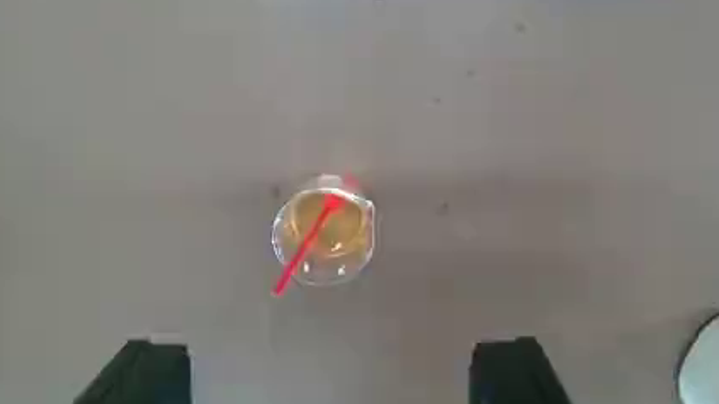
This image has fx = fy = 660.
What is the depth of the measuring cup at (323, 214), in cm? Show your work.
Real size ≈ 9.8 cm
Edges: (323, 175), (323, 284)
Size in pixels = 284 - 175 = 109 px
Distance from the camera = focal length * real size / size in pixels = 660 * 9.8 / 109 = 59.3 cm
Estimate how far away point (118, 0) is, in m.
0.571
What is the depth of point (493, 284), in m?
0.609
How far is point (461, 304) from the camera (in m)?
0.613
